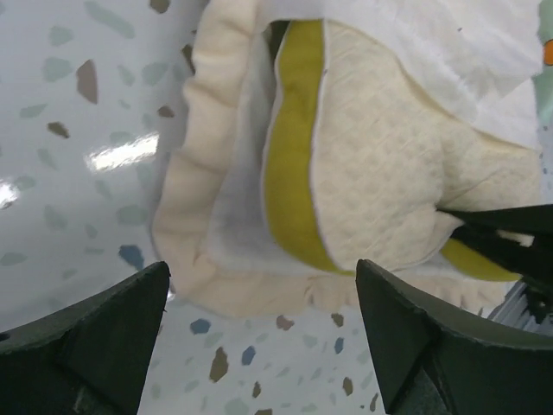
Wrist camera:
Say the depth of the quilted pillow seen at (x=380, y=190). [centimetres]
Looks like 23 centimetres.
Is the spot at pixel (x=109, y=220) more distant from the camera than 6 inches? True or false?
True.
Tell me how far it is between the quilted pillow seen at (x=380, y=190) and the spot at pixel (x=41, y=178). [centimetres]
Roughly 21 centimetres in a straight line.
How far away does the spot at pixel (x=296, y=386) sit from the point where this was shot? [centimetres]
Close to 30 centimetres.
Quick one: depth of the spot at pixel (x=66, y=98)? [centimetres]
Looks like 21 centimetres.
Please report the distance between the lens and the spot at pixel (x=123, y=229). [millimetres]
About 225 millimetres from the camera.
